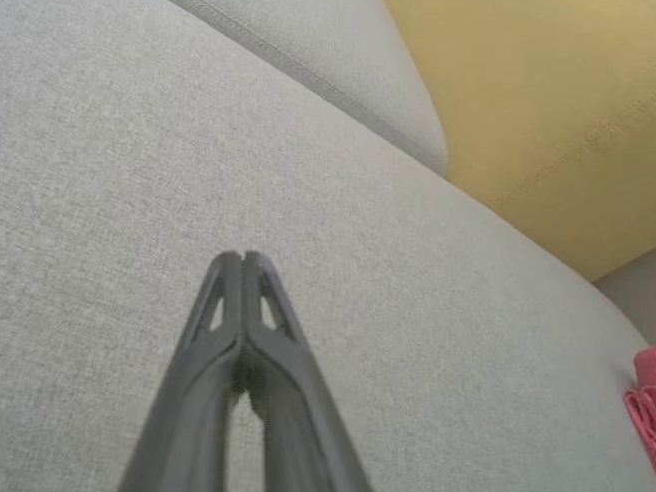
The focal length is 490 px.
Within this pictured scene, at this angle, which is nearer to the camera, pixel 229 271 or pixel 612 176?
pixel 229 271

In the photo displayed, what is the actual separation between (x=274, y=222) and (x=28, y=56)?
6.23 inches

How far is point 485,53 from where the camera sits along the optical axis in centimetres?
90.6

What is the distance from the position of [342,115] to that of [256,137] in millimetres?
169

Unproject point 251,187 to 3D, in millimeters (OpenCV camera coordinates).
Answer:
(-45, -34, 283)

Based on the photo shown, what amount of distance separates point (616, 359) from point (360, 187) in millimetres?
348

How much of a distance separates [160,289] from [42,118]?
0.328 feet

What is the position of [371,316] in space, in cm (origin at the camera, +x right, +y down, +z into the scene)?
(2.4, 4.0, 29.0)

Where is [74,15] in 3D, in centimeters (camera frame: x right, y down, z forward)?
(-15.5, -14.3, 27.2)

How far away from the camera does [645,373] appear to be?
0.500m

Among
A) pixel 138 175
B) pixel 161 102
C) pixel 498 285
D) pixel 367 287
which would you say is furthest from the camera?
pixel 498 285

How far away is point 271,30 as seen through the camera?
0.586m

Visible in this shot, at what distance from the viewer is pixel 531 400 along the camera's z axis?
1.184 feet

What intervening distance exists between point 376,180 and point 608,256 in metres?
0.608

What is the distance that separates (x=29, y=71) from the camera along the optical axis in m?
0.218

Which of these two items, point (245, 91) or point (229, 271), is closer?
point (229, 271)

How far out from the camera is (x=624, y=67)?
0.699m

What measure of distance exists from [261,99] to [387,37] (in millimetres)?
558

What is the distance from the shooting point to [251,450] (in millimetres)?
193

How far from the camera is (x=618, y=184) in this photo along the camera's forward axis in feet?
2.440

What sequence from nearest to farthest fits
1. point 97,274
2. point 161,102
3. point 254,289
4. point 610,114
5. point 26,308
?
point 254,289 < point 26,308 < point 97,274 < point 161,102 < point 610,114

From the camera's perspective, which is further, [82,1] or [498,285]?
[498,285]

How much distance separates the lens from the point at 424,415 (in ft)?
0.906
